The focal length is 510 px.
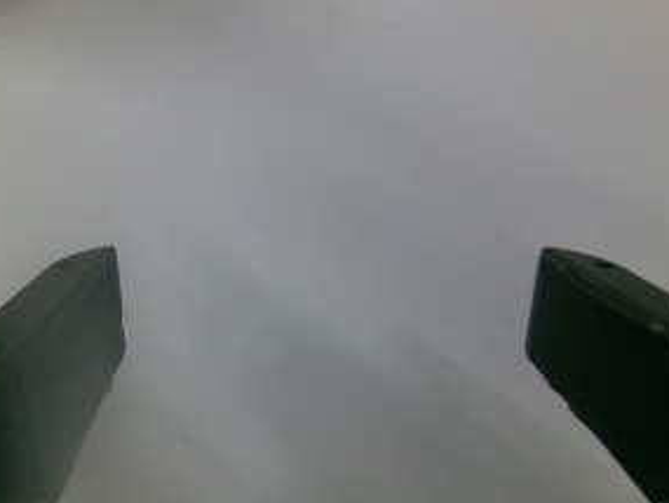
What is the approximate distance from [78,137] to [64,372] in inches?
4.88

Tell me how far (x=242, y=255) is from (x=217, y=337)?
0.026 m

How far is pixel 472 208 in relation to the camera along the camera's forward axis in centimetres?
16.1

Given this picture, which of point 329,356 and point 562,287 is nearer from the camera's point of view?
point 562,287

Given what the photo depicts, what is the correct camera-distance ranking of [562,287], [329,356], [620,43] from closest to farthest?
[562,287] < [329,356] < [620,43]

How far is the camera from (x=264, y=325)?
13.9cm

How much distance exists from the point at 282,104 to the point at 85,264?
0.111 metres

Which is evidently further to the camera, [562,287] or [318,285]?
[318,285]

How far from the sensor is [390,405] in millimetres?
132

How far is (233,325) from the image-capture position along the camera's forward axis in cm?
13.9

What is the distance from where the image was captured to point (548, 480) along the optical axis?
0.414 feet

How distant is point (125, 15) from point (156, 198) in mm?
94

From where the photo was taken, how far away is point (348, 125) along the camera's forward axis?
0.174m

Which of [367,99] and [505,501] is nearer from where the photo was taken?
[505,501]

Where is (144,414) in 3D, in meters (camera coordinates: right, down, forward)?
(-0.048, 0.042, 0.126)

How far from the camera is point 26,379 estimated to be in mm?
58

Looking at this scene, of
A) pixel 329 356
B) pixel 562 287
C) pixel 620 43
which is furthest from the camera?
pixel 620 43

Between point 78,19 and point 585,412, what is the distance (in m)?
0.216

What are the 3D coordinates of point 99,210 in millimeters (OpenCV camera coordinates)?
(-74, -13, 154)

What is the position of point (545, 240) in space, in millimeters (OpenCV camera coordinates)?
(61, -3, 157)

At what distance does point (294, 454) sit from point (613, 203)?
0.397 feet

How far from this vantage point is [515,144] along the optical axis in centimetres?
17.4

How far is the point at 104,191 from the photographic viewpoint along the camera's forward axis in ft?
0.515
